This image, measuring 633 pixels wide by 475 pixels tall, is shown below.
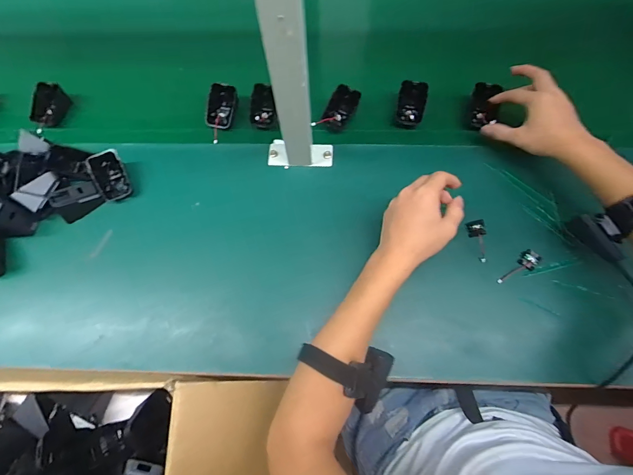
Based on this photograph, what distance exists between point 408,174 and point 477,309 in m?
0.234

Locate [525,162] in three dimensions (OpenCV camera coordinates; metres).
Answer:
(0.311, -0.111, 0.509)

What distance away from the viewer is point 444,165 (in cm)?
55.5

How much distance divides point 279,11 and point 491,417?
555mm

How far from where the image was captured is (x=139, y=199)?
0.549 m

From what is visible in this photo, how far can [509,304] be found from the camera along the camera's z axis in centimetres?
46.2

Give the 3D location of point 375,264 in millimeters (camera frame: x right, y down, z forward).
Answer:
(67, 31, 386)

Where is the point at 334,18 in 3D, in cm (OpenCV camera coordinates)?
(9.9, -120.0, 187.5)

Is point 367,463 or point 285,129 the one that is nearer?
point 285,129

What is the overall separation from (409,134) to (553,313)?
0.337 m

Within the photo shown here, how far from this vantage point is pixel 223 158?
1.812 ft

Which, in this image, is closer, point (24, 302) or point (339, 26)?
point (24, 302)

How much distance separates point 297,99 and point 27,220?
1.512ft

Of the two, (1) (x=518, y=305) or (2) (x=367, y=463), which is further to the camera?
(2) (x=367, y=463)

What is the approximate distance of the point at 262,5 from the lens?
29.9 centimetres

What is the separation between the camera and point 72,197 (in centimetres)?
51.6

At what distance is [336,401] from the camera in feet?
1.126

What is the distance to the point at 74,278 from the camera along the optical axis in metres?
0.551

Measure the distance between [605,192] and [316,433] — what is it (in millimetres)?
531

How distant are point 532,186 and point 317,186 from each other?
33.5cm

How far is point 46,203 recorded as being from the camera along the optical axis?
51.1 centimetres

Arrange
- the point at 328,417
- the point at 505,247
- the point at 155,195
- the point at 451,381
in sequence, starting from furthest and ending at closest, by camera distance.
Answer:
1. the point at 155,195
2. the point at 505,247
3. the point at 451,381
4. the point at 328,417

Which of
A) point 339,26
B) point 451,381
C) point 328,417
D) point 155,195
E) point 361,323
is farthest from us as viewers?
point 339,26
